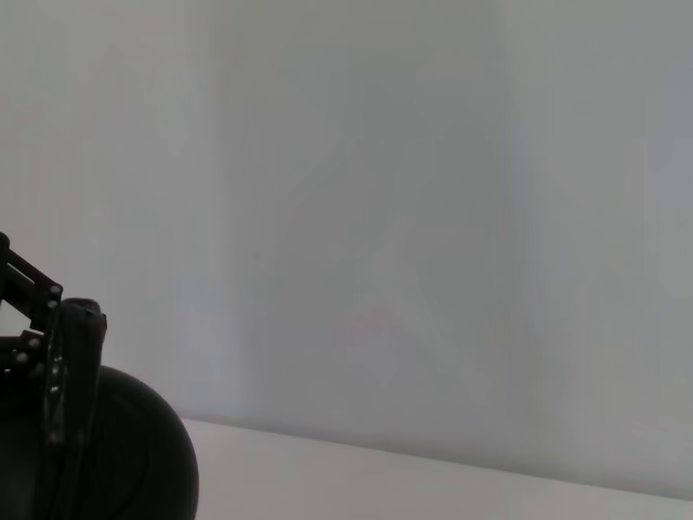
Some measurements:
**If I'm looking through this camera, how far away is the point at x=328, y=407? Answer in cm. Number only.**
55.8

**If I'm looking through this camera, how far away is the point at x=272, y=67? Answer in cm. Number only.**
50.3

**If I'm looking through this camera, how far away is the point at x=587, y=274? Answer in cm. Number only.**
42.9

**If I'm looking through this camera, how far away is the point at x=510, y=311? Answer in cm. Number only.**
45.9

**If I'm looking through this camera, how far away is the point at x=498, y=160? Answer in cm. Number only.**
43.8

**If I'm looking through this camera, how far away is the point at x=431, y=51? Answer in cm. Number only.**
44.1

